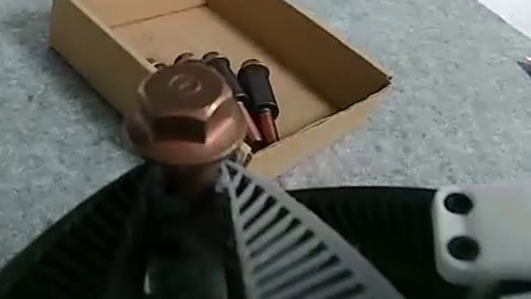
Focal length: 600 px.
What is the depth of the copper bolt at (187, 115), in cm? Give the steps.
Physical size ≈ 2.1 cm
Edge pixels: (129, 139), (232, 97)
Apparent size = √((232 - 129)² + (139 - 97)²) = 111 px
Depth = focal length × physical size / apparent size = 600 × 2.1 / 111 = 11.4 cm
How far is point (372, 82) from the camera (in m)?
0.36
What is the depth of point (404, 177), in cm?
34.4
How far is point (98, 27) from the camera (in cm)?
29.9
